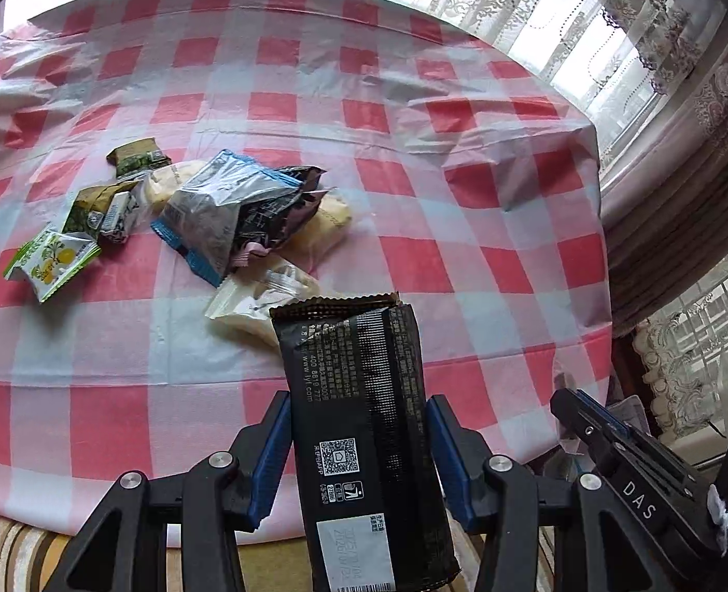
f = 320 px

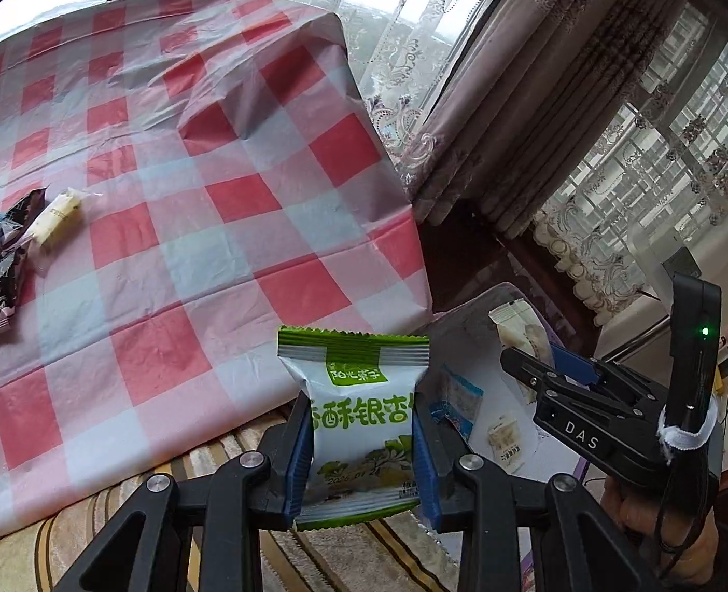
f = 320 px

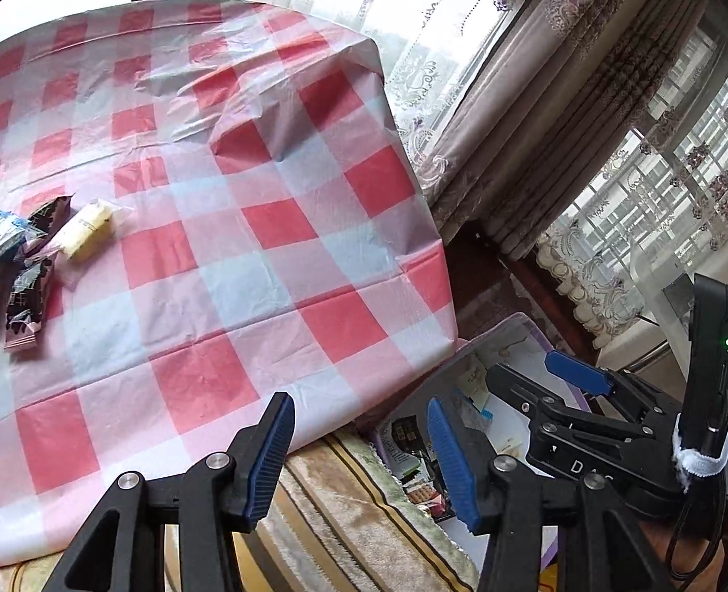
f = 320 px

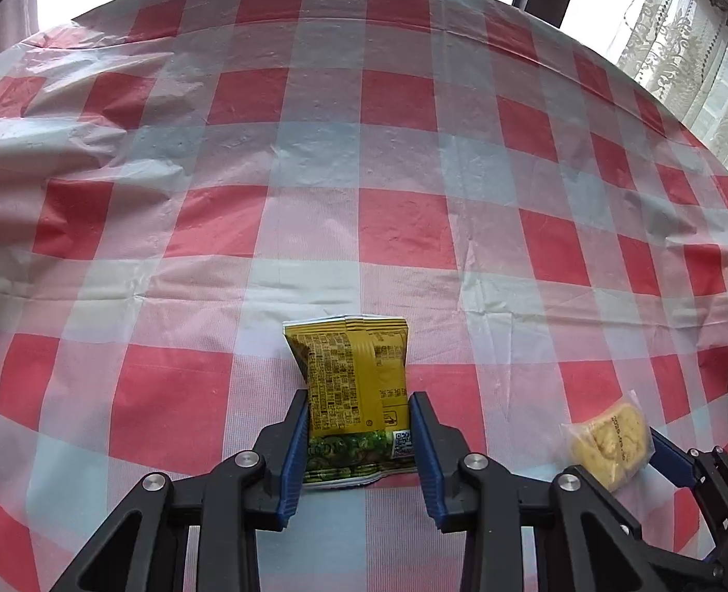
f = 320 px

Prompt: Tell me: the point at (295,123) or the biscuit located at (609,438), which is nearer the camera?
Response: the biscuit located at (609,438)

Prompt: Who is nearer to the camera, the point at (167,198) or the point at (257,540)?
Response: the point at (257,540)

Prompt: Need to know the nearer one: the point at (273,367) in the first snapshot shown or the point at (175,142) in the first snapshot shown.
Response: the point at (273,367) in the first snapshot shown

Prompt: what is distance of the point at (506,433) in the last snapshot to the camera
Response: 0.128 m

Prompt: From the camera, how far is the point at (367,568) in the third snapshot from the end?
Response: 0.101 m

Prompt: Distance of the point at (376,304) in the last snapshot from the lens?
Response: 0.158 m

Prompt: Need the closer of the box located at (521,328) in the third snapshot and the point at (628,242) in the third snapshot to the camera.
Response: the box located at (521,328) in the third snapshot

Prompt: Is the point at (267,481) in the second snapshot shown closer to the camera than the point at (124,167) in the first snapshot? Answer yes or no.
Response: yes

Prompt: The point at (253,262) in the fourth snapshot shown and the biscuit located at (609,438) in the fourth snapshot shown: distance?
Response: 0.208 m

